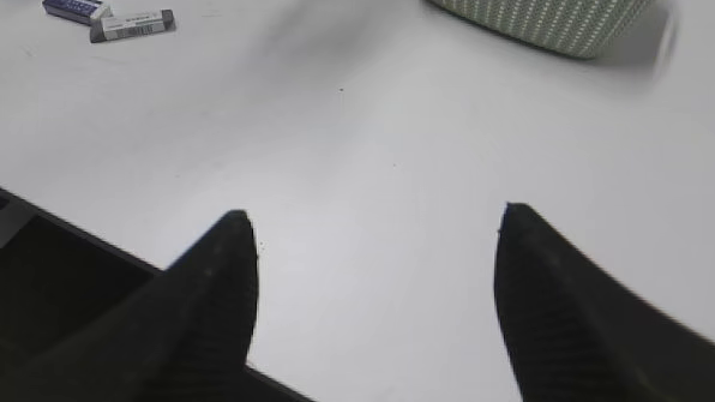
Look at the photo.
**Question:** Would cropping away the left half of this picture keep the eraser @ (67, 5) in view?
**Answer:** No.

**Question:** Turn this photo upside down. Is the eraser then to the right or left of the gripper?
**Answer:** Right.

